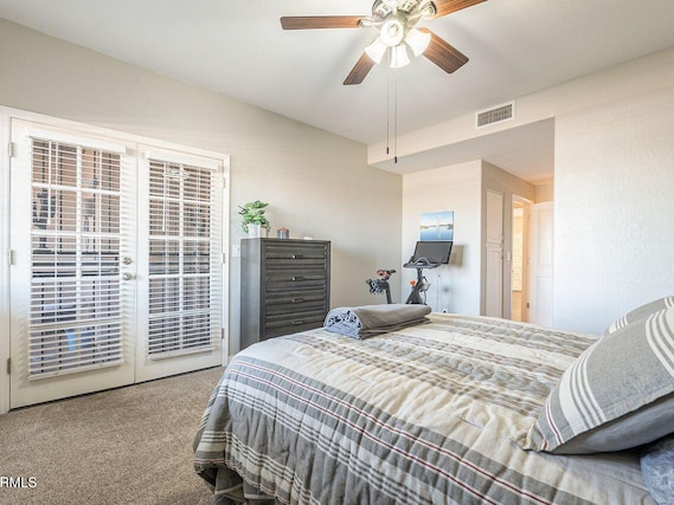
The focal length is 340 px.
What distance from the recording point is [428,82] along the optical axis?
3.08 meters

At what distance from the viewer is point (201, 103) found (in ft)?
10.6

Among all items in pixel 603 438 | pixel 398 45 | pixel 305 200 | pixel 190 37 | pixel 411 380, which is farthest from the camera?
pixel 305 200

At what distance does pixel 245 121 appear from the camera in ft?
11.6

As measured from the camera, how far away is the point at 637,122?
109 inches

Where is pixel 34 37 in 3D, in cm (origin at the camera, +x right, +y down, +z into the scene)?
(-219, -156, 242)

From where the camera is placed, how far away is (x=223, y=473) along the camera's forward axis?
4.33ft

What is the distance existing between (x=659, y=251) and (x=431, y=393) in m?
2.76

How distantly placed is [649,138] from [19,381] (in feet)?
16.5

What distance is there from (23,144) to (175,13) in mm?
1428

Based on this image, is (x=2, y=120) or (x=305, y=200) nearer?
(x=2, y=120)

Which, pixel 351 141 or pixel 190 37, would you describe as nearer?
pixel 190 37

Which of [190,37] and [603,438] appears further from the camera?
[190,37]

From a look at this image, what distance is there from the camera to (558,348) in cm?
153

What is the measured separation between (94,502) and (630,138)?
421cm

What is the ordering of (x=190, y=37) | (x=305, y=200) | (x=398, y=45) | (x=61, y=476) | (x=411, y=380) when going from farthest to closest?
(x=305, y=200)
(x=190, y=37)
(x=398, y=45)
(x=61, y=476)
(x=411, y=380)

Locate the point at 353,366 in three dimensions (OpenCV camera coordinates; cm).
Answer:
(6, 42, 124)

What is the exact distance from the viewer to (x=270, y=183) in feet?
12.2

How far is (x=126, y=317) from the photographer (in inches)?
110

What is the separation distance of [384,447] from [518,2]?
2.65 meters

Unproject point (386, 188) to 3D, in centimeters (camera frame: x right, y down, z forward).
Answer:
(75, -97, 513)

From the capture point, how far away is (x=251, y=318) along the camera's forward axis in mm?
3222

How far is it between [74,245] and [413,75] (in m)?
3.10
